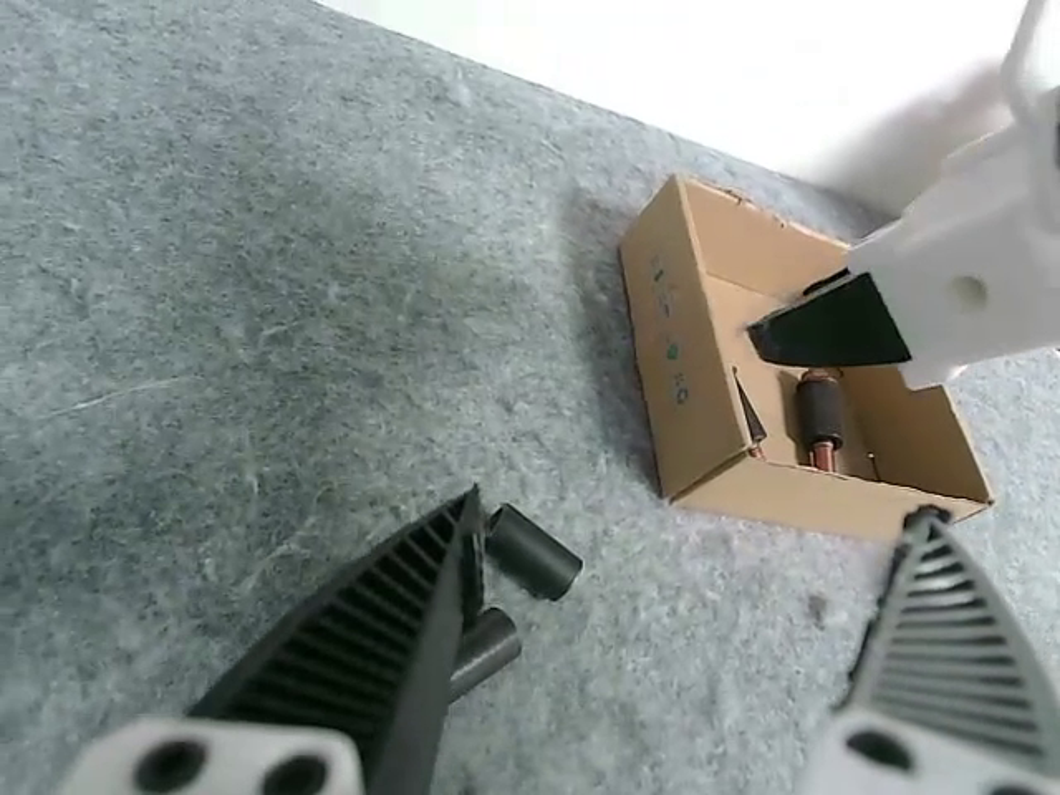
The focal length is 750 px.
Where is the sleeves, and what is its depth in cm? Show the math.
Location: (534, 552)
Opposite edges: (512, 576), (545, 533)
Apparent size = √((545 − 512)² + (576 − 533)²) = 54 px
Real size ≈ 1.9 cm
Distance = focal length × real size ÷ apparent size = 750 × 1.9 ÷ 54 = 26.4 cm
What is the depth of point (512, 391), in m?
0.31
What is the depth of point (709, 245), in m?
0.40
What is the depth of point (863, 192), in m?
0.58
